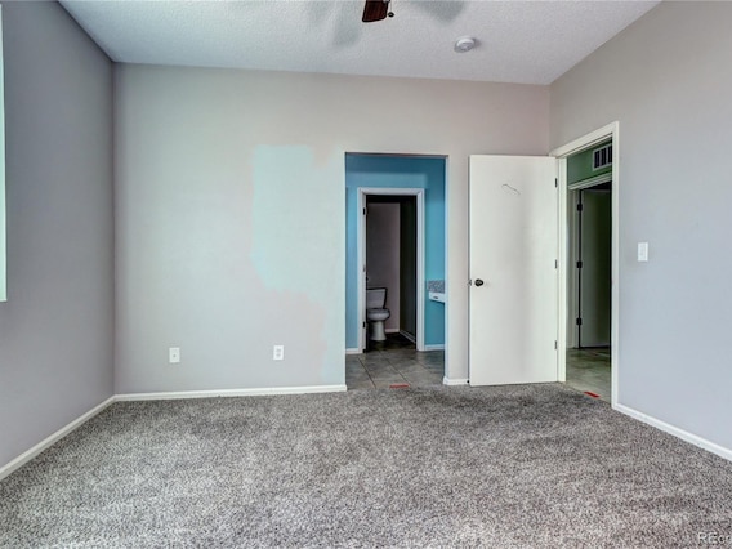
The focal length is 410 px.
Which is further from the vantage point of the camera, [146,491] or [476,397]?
[476,397]

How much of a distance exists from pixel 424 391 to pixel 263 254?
173 cm

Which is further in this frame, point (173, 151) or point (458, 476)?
point (173, 151)

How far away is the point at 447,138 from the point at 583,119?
1.06 m

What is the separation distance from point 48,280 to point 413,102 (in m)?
2.92

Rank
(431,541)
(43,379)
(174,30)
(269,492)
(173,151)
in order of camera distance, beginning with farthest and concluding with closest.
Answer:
(173,151), (174,30), (43,379), (269,492), (431,541)

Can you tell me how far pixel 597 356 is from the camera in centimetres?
469

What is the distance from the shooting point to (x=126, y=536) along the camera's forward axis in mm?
1536

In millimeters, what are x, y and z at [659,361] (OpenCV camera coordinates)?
(1832, 543, 2547)

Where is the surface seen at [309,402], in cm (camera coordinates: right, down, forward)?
(-42, 97, 311)

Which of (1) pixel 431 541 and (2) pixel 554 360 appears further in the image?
(2) pixel 554 360

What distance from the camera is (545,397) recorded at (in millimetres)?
3184

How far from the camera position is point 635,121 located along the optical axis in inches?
106

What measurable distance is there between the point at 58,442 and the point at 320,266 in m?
2.02

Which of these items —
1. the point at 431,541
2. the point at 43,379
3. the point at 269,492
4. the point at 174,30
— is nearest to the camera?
the point at 431,541

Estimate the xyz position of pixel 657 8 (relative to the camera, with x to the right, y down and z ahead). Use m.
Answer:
(1.78, -1.63, 2.49)

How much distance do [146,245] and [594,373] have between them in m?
4.18

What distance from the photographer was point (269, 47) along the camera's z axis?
9.69ft

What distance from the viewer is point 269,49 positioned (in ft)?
9.81

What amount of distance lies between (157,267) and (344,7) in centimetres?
229

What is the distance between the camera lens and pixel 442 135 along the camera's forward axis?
139 inches

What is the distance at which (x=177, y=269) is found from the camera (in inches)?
127

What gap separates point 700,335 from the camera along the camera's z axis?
2.27m
